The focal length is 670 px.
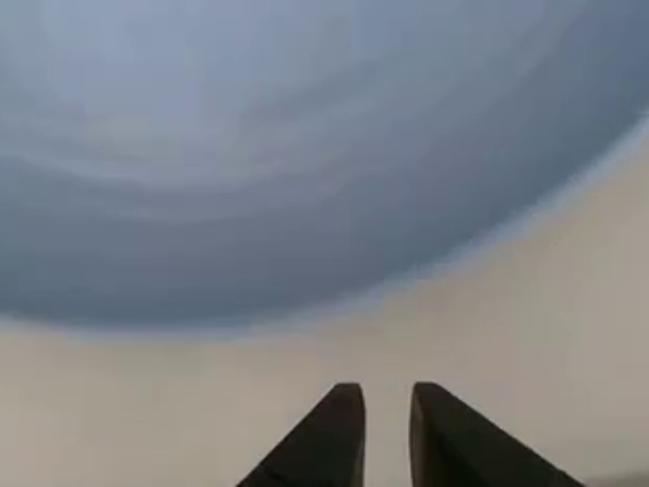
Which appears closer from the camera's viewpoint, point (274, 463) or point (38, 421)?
point (274, 463)

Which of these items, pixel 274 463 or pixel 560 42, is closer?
pixel 274 463

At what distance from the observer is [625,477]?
0.145 m

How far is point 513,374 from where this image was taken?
5.64 inches

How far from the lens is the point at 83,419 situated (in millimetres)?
144

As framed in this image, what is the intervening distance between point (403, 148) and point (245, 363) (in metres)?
0.056

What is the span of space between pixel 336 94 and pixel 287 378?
6.0cm

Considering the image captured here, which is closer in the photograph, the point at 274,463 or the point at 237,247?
the point at 274,463

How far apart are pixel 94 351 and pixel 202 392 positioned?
0.081ft

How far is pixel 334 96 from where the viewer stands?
5.42 inches

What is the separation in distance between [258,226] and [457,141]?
43 mm

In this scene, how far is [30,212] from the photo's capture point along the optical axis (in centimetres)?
13.4

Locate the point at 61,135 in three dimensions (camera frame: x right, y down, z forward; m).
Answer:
(-0.054, -0.022, 0.138)

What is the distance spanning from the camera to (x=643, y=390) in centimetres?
14.4

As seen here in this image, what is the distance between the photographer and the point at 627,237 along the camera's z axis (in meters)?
0.141

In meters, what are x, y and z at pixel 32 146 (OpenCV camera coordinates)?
(-0.059, -0.020, 0.137)

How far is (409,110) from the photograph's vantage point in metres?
0.138

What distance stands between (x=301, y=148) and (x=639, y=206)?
0.234 feet

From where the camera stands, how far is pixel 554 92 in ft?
0.426

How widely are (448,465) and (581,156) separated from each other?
0.070 m

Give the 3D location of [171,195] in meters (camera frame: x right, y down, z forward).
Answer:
(-0.031, -0.010, 0.138)
